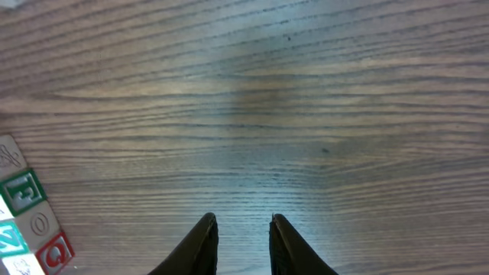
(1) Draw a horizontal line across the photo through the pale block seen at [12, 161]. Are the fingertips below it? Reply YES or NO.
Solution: YES
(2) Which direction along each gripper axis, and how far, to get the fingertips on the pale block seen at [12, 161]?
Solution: left: 18.5 cm, down: 2.9 cm and forward: 9.8 cm
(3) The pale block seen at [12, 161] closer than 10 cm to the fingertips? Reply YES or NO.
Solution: NO
